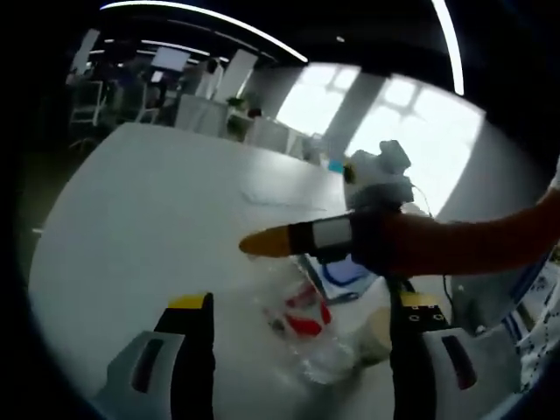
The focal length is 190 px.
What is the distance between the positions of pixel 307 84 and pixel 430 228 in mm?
4413

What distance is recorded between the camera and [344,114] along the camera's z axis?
284.4cm

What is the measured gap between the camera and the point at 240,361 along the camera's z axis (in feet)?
0.449

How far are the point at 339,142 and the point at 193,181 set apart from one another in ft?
9.742

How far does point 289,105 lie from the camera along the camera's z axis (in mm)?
3813

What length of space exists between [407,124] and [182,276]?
2.918 metres

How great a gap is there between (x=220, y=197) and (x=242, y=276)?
0.209 metres

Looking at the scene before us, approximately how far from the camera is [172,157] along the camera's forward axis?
1.388ft

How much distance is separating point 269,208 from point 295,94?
14.044ft

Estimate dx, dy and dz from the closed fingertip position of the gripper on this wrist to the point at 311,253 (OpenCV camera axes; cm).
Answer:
(1.4, -1.9, 2.7)

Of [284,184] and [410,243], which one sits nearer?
[410,243]

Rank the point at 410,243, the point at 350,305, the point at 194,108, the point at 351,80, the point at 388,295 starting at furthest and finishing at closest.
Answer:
1. the point at 351,80
2. the point at 194,108
3. the point at 388,295
4. the point at 350,305
5. the point at 410,243

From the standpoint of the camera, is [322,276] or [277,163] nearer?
[322,276]

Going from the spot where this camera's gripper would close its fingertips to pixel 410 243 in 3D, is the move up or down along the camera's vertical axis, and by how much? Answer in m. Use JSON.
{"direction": "up", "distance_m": 0.023}

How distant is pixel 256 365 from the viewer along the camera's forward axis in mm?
141

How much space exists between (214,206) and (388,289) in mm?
426

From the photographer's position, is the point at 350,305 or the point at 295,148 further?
the point at 295,148

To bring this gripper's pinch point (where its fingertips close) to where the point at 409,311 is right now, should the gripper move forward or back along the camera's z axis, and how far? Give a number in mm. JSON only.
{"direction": "back", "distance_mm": 49}

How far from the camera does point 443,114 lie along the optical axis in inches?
66.59

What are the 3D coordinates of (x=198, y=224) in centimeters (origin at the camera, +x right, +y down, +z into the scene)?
(-16.6, 1.6, 27.8)

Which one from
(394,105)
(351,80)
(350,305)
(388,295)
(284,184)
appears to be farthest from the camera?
(351,80)

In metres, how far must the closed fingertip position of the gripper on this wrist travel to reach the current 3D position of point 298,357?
0.122

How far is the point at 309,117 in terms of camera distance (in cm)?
340.7

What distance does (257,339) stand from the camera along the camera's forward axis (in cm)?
16.9

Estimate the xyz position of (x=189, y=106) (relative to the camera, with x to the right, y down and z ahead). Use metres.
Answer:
(-0.723, -0.723, 0.925)

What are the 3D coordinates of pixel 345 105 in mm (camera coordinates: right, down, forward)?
(842, -1954, 2830)

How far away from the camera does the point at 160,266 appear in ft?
0.585
